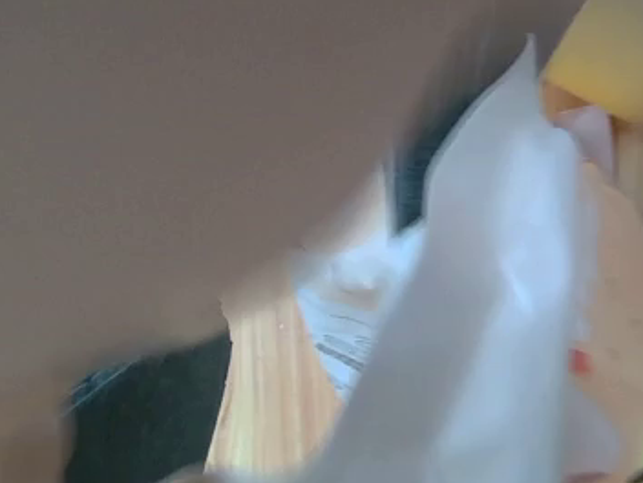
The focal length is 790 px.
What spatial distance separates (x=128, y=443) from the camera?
114 mm

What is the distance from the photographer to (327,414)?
357mm

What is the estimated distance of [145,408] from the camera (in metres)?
0.119

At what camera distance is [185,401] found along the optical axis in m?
0.135

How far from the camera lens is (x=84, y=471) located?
0.102m

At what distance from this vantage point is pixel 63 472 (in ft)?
0.317
